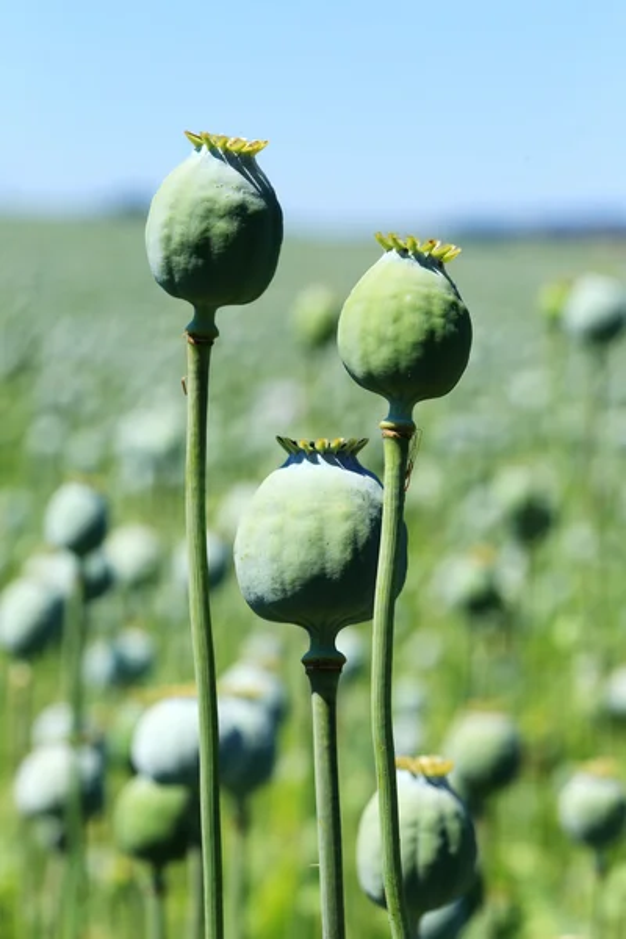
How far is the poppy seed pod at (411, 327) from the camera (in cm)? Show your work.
Opposite edges: (394, 234), (394, 420)
Real size ≈ 4.7 cm
Apparent size = 420 - 234 = 186 px
Focal length ≈ 4030 px
Distance = focal length · real size / apparent size = 4030 · 4.7 / 186 = 101.8 cm
